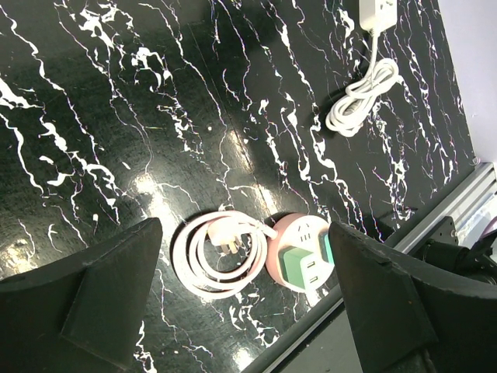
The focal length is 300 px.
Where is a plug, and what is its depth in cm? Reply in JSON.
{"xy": [377, 13], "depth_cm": 44.6}
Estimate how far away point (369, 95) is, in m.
0.421
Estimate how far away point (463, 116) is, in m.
0.625
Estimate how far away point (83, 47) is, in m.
0.288
